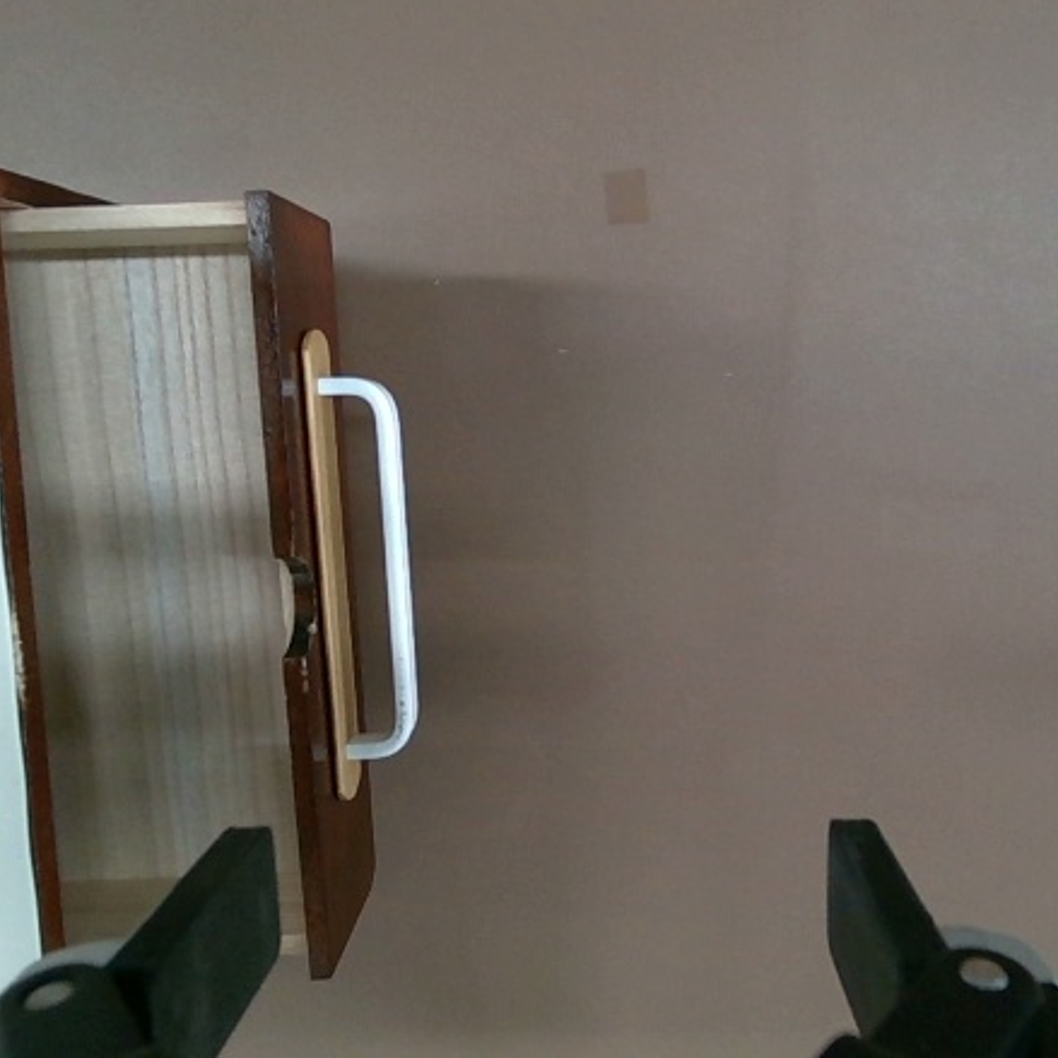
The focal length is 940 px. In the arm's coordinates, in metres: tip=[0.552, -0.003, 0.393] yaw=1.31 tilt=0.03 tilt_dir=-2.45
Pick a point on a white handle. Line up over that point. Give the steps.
White handle: at (369, 745)
Going straight down, the gripper lands at: (608, 484)
Gap right in the picture ≈ -0.104 m
Gap up in the picture ≈ -0.097 m
Picture right, in the arm's axes = (cos(yaw), sin(yaw)) = (cos(1.31), sin(1.31)) = (0.258, 0.966)
Picture up, in the arm's axes = (-sin(yaw), cos(yaw)) = (-0.966, 0.258)
Move = gap right * picture right + gap up * picture up = -0.104 * (0.258, 0.966) + (-0.097) * (-0.966, 0.258) = (0.067, -0.125) m
Goal = tip + move = (0.552, -0.003) + (0.067, -0.125) = (0.619, -0.128) m
Length of the move = sqrt(0.067^2 + (-0.125)^2) = 0.142 m
Lined up before the move (within 0.02 m)? 0.142 >= 0.02, so no
